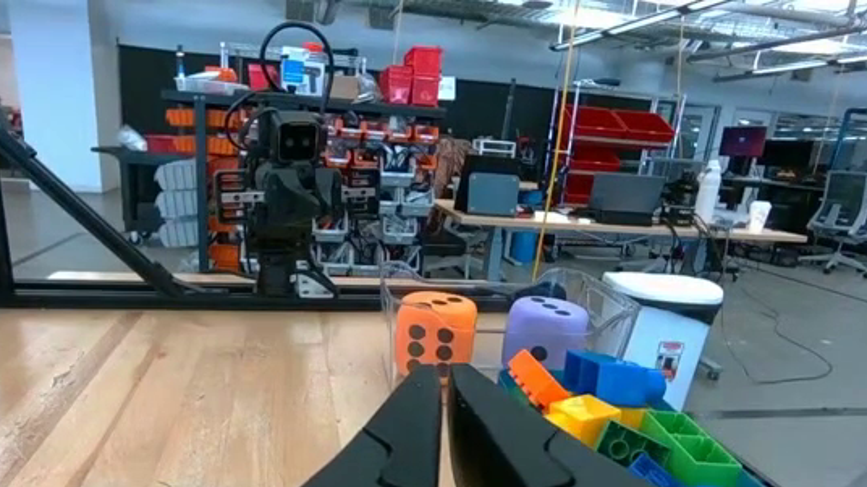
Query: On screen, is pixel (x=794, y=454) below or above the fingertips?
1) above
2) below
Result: 2
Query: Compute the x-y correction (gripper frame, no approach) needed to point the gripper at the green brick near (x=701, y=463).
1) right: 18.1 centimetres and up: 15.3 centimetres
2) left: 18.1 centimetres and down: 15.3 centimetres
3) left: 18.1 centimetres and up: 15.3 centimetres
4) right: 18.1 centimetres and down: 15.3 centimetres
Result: 4
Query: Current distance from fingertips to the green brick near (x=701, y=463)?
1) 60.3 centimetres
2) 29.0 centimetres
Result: 2
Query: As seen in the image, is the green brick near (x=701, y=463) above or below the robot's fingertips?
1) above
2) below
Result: 2
